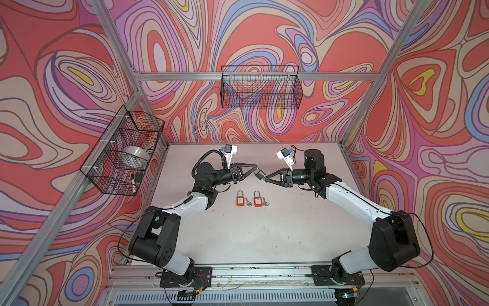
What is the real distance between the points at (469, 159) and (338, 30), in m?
0.671
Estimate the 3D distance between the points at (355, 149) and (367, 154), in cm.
14.1
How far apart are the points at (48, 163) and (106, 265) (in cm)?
44.8
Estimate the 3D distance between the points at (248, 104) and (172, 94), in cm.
42.4
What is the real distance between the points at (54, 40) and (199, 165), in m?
0.554
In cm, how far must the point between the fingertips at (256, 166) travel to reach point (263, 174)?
4.4
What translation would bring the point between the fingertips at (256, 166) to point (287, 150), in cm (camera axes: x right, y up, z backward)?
12.3, 6.4, 0.9
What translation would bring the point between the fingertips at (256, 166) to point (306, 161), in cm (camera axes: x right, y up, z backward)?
18.2, 2.2, 5.3
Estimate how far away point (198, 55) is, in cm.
87.5
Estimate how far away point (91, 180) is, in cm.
62.6
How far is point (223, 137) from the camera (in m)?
1.240
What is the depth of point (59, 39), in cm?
56.5
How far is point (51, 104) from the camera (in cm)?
53.5
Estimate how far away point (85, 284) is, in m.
0.638
